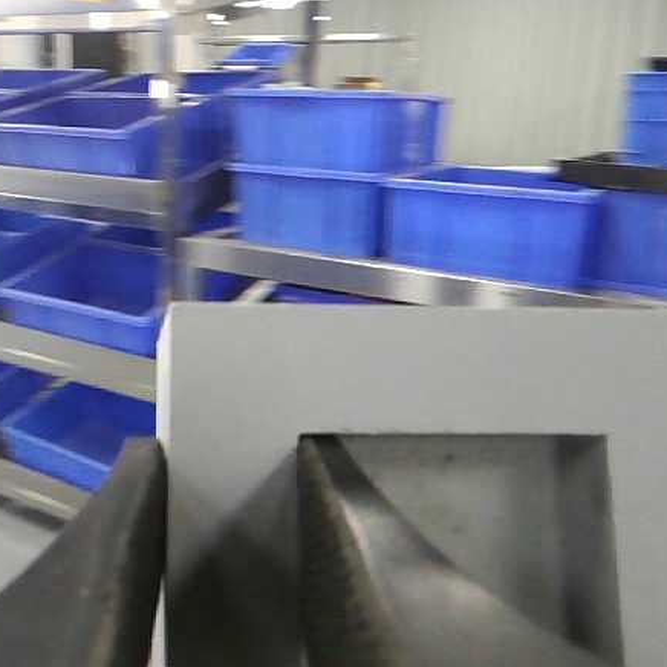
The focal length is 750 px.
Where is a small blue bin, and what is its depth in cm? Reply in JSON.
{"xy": [497, 222], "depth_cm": 131.8}
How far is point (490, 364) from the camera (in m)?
0.122
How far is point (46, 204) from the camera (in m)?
1.820
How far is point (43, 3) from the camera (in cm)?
168.5
